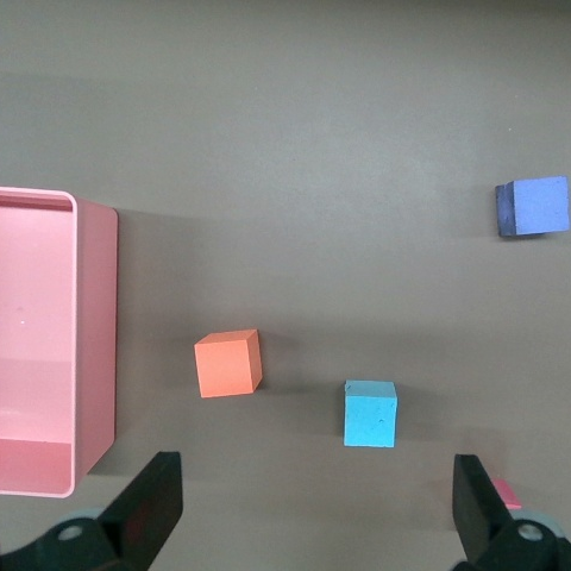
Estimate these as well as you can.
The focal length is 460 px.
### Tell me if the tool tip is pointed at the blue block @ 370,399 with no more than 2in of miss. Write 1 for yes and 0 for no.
0

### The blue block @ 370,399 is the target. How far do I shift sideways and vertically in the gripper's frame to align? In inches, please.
Right by 1.3in, then down by 3.6in.

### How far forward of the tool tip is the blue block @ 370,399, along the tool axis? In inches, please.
About 13.7in.

